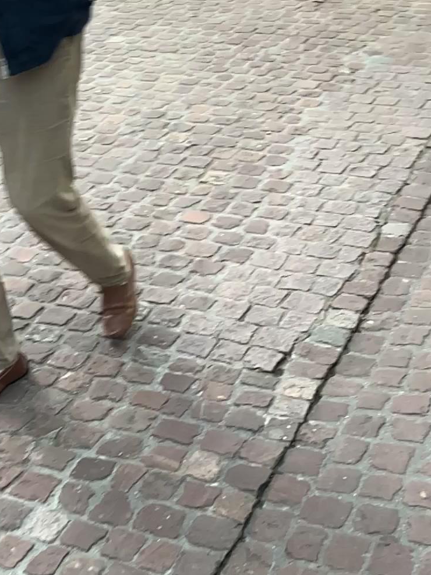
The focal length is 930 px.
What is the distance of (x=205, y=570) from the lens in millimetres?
1851

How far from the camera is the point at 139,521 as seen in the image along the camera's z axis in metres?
1.98

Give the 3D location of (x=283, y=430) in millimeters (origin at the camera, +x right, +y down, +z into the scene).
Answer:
(165, 343, 2228)

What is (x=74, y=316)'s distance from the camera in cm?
270

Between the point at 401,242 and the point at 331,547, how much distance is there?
4.60 ft

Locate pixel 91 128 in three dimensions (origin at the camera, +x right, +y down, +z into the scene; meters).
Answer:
(-0.53, -0.68, 4.03)

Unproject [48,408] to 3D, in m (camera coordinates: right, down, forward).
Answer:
(-0.43, 0.30, 2.33)

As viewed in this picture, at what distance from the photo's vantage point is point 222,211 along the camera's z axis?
3.28 metres

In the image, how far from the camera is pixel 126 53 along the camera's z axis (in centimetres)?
495

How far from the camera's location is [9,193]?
7.30 feet

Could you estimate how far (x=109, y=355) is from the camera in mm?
2513

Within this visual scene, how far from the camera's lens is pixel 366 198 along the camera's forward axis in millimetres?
3344

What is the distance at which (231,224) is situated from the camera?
3.19 m
